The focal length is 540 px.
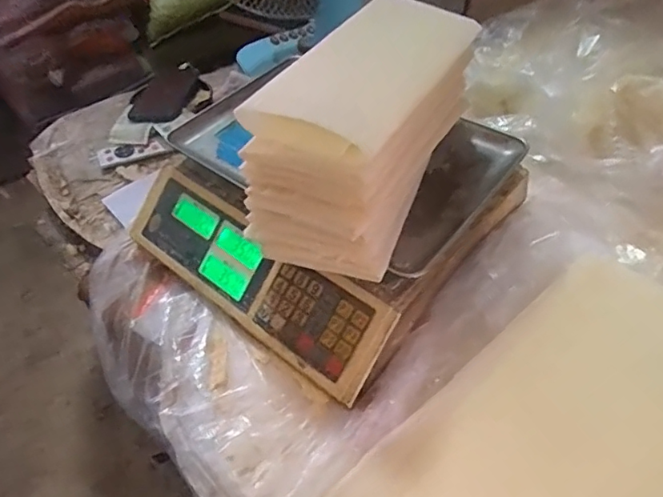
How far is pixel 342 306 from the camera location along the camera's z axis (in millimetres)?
489

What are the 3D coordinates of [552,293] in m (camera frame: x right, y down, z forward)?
(0.228, 0.046, 0.571)

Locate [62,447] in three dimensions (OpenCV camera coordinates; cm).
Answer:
(-48.6, 35.9, 95.9)

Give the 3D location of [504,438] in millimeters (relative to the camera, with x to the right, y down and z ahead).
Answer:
(152, 169, 493)

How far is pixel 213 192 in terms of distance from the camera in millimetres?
585

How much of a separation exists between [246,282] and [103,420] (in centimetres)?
61.5

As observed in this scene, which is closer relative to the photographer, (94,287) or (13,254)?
(94,287)

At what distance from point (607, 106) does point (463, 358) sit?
368 mm

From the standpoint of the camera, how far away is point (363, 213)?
0.41 m

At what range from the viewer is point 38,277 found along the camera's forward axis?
1201 mm

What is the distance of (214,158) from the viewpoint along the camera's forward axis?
23.02 inches

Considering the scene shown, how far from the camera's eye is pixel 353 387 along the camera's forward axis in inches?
18.95

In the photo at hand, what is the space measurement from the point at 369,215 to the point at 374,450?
197mm

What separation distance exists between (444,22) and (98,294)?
1.596 ft

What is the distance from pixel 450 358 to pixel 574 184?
0.879ft

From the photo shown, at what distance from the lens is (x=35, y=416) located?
1.00 m

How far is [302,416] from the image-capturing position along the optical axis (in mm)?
484

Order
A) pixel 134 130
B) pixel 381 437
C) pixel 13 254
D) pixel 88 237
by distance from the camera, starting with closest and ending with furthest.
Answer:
pixel 381 437 < pixel 88 237 < pixel 134 130 < pixel 13 254

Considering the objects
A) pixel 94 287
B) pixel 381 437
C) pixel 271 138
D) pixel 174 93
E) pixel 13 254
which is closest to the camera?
pixel 271 138

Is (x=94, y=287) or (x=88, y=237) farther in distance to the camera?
(x=88, y=237)

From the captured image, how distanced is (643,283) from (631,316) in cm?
4.4

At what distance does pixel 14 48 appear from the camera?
4.786 ft

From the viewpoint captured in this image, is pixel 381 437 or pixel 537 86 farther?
pixel 537 86
